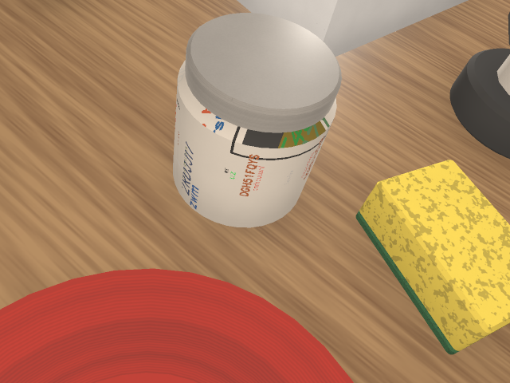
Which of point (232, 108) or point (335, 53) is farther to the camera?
point (335, 53)

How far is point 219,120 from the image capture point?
0.678 feet

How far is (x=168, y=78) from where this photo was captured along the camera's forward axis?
33.9 cm

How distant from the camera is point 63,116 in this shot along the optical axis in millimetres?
297

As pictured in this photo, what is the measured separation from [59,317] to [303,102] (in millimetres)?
150

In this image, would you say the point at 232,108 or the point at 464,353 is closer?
the point at 232,108

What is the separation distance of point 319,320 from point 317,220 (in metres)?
0.066

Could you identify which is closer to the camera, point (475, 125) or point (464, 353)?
point (464, 353)

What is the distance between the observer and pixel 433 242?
0.241 metres

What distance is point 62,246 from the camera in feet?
0.792

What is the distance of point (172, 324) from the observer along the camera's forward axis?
0.708ft

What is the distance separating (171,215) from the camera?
266mm

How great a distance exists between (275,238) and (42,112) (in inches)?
6.97

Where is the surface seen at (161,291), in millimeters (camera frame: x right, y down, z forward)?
(-47, 50, 221)

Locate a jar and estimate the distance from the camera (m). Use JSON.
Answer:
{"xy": [251, 116], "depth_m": 0.197}

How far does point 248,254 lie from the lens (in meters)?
0.259

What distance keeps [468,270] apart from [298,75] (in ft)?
0.446

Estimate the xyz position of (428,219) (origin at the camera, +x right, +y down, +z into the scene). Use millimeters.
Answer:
(98, 16, 250)
